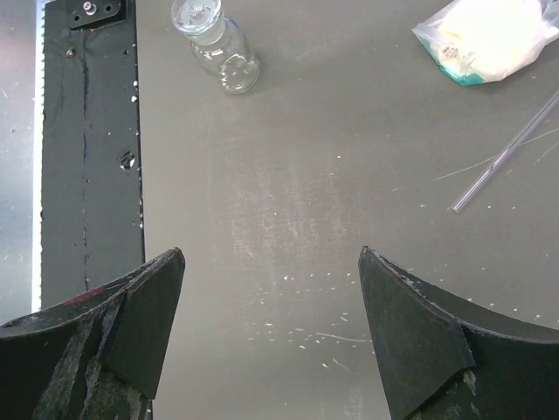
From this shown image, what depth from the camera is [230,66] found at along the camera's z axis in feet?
0.95

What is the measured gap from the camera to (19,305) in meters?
0.34

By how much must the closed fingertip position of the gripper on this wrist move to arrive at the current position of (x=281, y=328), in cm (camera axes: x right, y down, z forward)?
(0.6, 7.5, 13.4)

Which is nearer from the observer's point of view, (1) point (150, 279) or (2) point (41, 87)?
(1) point (150, 279)

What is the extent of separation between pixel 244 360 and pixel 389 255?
0.15 metres

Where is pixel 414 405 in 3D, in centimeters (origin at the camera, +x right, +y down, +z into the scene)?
(3.7, 5.2, 9.2)

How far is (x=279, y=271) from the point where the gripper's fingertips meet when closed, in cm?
14.5

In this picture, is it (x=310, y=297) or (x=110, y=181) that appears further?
(x=110, y=181)

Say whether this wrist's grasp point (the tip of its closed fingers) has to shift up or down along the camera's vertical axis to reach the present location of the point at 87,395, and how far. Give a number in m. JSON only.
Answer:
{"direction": "down", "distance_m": 0.020}

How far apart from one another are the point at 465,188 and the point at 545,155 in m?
0.06

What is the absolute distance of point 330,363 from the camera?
270 mm

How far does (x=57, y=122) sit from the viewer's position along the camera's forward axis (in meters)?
0.36

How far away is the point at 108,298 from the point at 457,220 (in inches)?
9.94

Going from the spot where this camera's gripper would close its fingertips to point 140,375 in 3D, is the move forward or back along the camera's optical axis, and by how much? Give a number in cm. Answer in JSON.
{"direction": "back", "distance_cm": 4.7}

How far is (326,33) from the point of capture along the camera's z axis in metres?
0.31

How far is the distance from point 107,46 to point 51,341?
0.39 m

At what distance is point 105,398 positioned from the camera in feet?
0.27

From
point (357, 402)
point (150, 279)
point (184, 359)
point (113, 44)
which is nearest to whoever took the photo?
point (150, 279)

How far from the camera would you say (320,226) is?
0.944 ft

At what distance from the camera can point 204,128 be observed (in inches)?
12.88

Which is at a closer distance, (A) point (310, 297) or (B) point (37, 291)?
(A) point (310, 297)

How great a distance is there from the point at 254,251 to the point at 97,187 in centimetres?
17.8

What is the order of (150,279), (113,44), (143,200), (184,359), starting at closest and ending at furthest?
1. (150,279)
2. (184,359)
3. (143,200)
4. (113,44)

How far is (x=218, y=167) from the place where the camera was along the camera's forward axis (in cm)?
31.8

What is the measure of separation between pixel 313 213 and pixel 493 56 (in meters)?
0.18

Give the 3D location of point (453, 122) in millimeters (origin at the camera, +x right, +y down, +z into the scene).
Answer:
(141, -73, 274)

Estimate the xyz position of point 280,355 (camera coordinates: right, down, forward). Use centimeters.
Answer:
(0.1, 11.7, 28.0)
